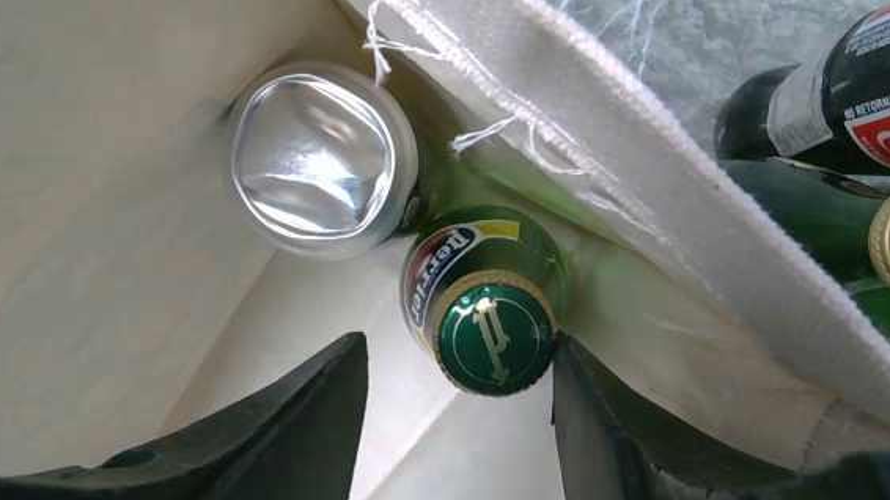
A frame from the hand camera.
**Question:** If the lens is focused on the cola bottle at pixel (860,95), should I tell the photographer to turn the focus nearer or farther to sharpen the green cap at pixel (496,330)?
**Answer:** Nearer.

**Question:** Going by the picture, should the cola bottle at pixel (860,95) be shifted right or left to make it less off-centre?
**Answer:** Left.

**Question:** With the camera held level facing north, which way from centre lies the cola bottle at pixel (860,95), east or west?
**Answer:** East.

